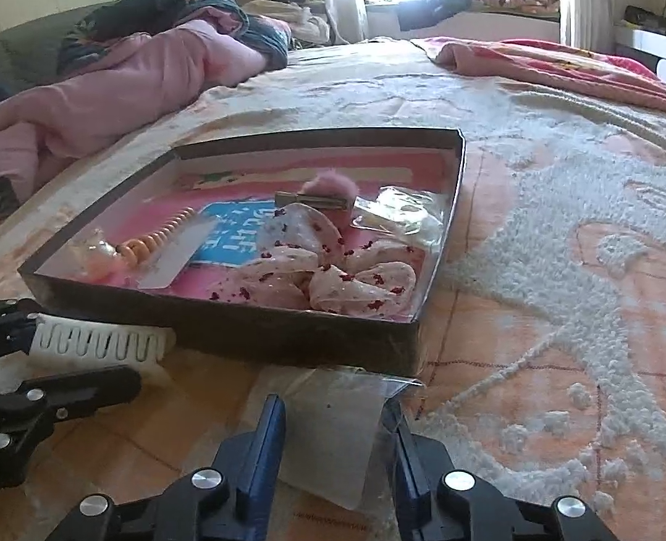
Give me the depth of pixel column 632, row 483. Maybe 8.8 centimeters.
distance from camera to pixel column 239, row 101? About 71.3 centimeters.
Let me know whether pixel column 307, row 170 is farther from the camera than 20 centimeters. yes
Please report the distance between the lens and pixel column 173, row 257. Approximately 23.6 centimeters.
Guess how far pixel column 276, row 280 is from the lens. Roughly 15.7 centimeters from the viewpoint.
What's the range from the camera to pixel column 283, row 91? 71.2 centimeters.
